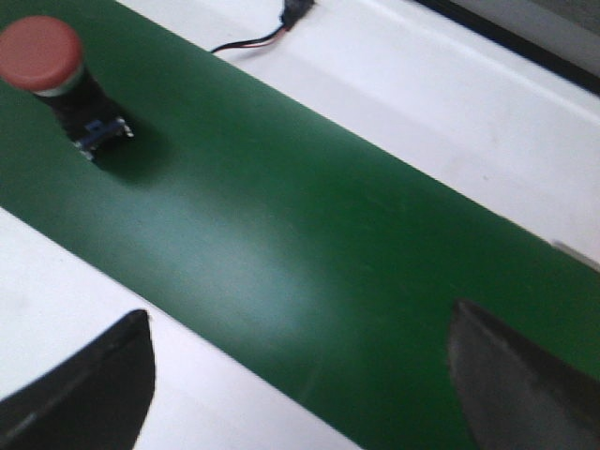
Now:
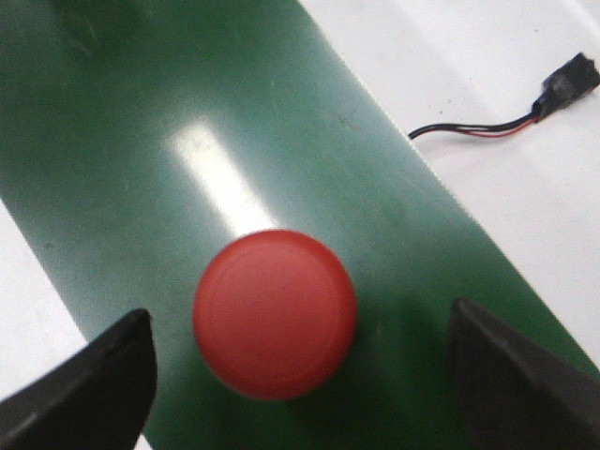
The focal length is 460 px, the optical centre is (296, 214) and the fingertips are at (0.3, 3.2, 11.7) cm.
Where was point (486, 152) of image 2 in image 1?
[266, 57]
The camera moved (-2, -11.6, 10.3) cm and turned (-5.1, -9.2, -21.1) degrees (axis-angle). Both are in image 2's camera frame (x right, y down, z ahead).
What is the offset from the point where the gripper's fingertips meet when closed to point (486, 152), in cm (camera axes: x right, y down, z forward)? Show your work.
In image 1: (266, 57)
Lens distortion: small
With the camera's turn undone = (266, 57) rotated by (5.1, 9.2, 21.1) degrees = (408, 22)
Parallax in y = 22 - 152 = -130 px
Pixels from centre = 22 - 214 = -192 px
Depth = (focal length * move down - pixels from centre * move ahead) / parallax = (460 * (-11.6) - (-192) * 10.3) / (-130) = (-5336 - (-1977.6)) / (-130) = -3358.4 / (-130) = 25.8 cm
Right of the camera: about 10.5 cm
Down from the camera: about -3.4 cm
Offset = (right, down, depth) - fingertips = (10.5, -3.4, 25.8) - (0.3, 3.2, 11.7) = (10.2, -6.6, 14.1) cm
Between the fingers? no
